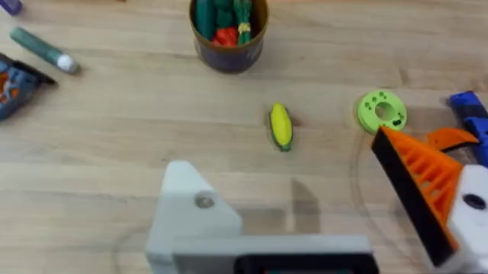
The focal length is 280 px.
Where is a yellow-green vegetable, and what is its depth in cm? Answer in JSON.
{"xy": [281, 125], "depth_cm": 50.4}
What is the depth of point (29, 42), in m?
0.538
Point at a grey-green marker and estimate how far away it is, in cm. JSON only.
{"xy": [42, 49], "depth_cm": 54.2}
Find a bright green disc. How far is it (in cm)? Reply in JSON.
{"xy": [381, 111], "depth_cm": 57.7}
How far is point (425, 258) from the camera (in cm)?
47.2
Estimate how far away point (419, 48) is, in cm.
67.4
